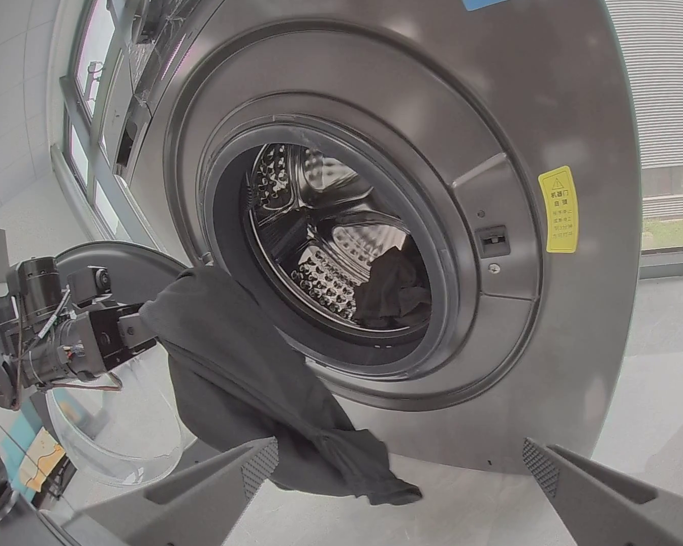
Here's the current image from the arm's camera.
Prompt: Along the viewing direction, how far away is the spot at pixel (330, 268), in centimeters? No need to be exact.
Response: It's roughly 64 cm from the lens.

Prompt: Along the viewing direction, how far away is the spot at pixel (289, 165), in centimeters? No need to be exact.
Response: It's roughly 57 cm from the lens.

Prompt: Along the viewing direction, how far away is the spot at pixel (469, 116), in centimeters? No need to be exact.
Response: It's roughly 13 cm from the lens.

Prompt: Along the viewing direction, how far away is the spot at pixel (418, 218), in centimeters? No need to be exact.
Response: It's roughly 18 cm from the lens.

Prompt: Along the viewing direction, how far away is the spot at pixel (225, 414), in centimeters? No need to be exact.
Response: It's roughly 19 cm from the lens.

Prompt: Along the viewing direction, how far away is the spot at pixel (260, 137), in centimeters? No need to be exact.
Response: It's roughly 21 cm from the lens.

